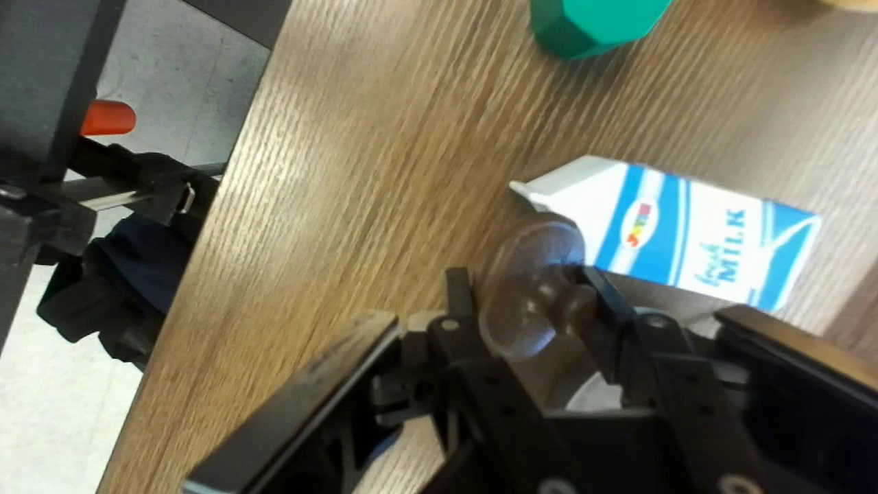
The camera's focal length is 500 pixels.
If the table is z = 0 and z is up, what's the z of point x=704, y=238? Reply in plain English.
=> It's 48 mm up.
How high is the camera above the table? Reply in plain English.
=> The camera is at 218 mm.
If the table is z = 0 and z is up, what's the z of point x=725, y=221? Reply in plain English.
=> It's 48 mm up.
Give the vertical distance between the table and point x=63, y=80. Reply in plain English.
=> It's 21 mm up.
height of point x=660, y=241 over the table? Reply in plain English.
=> Its height is 47 mm.
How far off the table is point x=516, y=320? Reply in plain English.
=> Its height is 73 mm.
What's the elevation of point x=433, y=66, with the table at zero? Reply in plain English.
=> Its height is 0 mm.
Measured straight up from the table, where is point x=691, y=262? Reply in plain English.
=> Its height is 47 mm.
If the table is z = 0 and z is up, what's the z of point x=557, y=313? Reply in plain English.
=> It's 77 mm up.
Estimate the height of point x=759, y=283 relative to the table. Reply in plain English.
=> It's 47 mm up.
